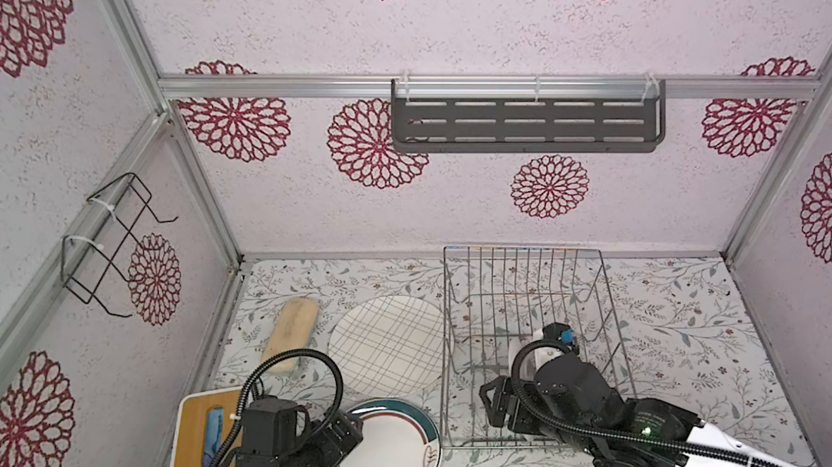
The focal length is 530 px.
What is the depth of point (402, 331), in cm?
109.7
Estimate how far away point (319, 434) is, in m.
0.709
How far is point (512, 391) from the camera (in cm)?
67.6
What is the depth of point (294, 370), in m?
1.009
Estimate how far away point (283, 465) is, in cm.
64.5
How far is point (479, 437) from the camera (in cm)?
95.0
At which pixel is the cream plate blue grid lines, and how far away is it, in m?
(384, 346), 1.073 m
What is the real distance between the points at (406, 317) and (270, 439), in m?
0.545
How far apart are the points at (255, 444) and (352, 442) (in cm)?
15.5
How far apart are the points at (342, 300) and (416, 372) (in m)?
0.255
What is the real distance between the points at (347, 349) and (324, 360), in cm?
40.0
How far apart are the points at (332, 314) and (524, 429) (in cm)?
60.3
